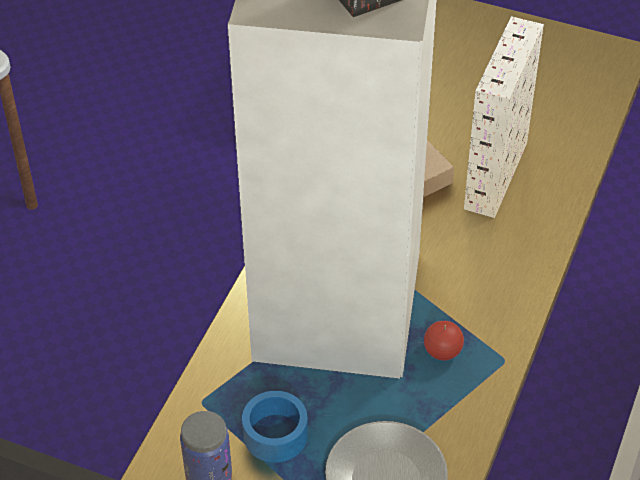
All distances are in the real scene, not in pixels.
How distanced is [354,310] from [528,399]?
1.070 meters

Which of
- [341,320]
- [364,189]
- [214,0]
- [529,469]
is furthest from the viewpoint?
[214,0]

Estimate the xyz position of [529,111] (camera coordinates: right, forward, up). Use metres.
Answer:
(0.369, 2.568, 0.226)

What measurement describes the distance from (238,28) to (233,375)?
27.34 inches

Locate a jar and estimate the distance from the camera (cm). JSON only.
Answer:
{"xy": [205, 447], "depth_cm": 207.5}

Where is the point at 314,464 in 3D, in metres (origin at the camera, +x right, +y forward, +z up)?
(-0.008, 2.201, -0.339)

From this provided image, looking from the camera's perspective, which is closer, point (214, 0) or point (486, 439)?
point (486, 439)

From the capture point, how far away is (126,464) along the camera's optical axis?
3055 mm

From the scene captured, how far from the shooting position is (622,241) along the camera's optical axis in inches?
136.06

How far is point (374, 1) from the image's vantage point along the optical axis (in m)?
1.811

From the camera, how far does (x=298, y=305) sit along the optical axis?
86.80 inches

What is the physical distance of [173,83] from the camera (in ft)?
12.569

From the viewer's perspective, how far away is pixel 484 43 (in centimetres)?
283.3

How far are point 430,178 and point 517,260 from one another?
213 mm

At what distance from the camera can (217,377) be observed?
2.310 m

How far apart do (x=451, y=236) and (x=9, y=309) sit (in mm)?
1261

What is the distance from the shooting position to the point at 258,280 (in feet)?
7.133
